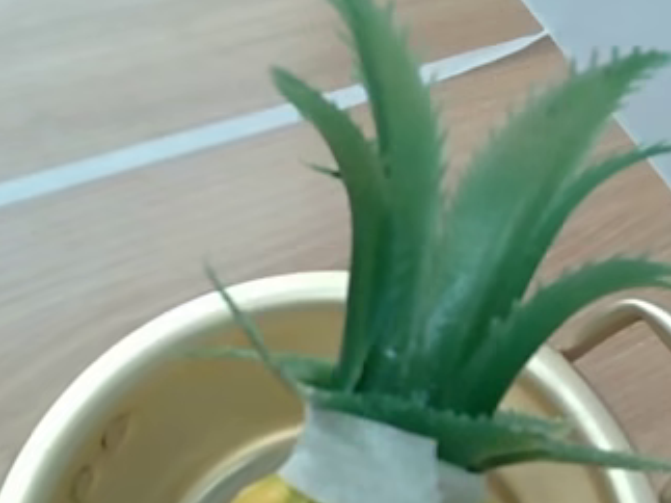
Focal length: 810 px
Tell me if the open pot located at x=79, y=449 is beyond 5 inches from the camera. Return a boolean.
true

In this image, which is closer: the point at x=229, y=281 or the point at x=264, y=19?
In this photo, of the point at x=229, y=281 and the point at x=264, y=19, the one closer to the camera is the point at x=229, y=281.

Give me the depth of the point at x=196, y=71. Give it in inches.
Measured from the camera, the point at x=196, y=71 is 15.5 inches away.

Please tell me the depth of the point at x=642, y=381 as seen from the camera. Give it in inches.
The distance from the camera to the point at x=642, y=381 is 11.5 inches.

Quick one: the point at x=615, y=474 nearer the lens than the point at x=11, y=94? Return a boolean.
true

